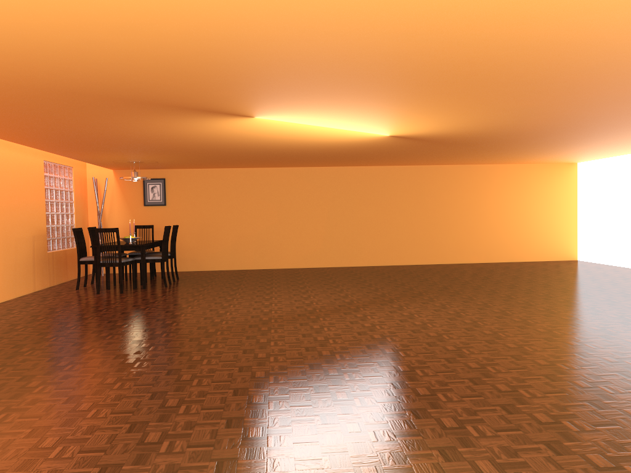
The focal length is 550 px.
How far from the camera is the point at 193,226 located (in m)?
9.15

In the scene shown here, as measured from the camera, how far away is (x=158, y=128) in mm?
4904

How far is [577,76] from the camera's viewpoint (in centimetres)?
329

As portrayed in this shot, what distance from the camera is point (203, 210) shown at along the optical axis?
30.0 ft

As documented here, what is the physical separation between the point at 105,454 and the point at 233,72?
6.62 ft

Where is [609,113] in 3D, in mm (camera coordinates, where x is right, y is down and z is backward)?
(2488, -1042, -4631)

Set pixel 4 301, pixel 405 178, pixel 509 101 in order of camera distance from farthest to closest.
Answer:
pixel 405 178 > pixel 4 301 > pixel 509 101

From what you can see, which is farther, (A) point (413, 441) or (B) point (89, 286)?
(B) point (89, 286)

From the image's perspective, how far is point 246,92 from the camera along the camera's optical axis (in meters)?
3.55

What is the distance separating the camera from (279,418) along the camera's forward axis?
2460mm

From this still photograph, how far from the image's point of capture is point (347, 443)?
85.6 inches

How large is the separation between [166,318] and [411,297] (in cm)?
256

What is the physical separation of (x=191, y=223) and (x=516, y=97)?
639 cm

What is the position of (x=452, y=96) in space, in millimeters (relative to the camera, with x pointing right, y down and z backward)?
(954, -975, -3802)

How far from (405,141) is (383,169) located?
126 inches

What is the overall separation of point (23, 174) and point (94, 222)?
92.9 inches

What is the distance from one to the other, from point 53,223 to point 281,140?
3868 millimetres

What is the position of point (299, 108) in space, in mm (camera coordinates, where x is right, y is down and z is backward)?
(-119, -966, -4129)

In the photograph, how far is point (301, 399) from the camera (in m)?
2.71

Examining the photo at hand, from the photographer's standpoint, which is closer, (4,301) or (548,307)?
(548,307)

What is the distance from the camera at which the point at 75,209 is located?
333 inches

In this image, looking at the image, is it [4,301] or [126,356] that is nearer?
[126,356]

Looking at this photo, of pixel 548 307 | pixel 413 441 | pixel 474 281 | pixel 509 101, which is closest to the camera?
pixel 413 441
